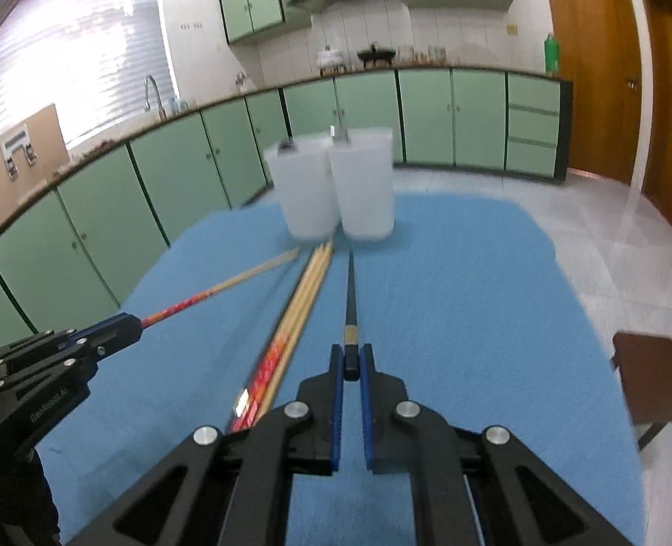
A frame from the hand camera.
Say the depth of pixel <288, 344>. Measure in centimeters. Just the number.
24.6
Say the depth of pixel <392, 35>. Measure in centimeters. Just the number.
176.1
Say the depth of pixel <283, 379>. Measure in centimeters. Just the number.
22.3
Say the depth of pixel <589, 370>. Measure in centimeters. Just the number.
16.2
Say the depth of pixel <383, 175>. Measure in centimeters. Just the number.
31.0
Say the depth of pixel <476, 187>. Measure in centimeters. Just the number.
160.8
